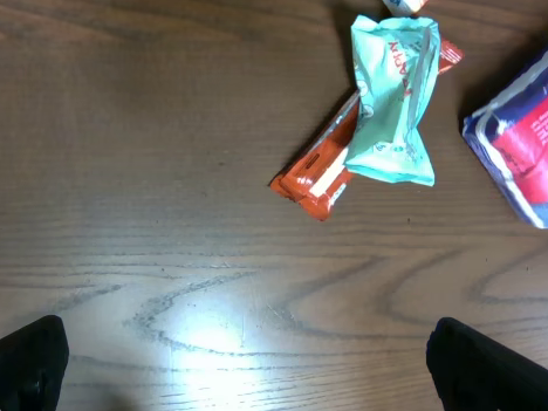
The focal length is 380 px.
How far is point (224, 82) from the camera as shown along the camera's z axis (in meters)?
0.286

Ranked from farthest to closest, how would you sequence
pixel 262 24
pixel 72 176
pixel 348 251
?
pixel 348 251
pixel 262 24
pixel 72 176

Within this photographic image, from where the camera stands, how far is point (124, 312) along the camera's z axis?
0.288 metres

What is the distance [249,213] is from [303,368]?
0.147 m

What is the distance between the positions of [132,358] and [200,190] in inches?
5.71

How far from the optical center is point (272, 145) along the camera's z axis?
30.2cm

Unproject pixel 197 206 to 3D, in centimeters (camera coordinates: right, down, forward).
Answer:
(-6.0, 0.1, 29.3)

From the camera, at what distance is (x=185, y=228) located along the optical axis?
0.293m

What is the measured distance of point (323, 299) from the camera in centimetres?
33.2

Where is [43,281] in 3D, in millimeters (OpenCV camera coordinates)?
(-171, 57, 269)

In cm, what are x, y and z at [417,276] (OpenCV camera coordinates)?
(12.9, 6.5, 35.5)

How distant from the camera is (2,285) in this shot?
10.29 inches

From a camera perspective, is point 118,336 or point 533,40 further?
point 533,40

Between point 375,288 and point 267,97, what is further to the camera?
point 375,288

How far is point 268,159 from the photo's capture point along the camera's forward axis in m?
0.303

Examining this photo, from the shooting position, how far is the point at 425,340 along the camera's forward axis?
1.200ft

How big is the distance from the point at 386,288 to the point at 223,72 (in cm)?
23.2

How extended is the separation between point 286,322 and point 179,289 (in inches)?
3.76

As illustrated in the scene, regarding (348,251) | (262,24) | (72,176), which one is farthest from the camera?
(348,251)

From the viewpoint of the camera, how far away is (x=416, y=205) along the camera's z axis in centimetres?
34.5

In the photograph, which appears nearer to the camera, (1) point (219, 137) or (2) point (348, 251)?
(1) point (219, 137)

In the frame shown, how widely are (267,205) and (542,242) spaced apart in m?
0.280

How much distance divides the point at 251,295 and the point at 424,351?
180 mm
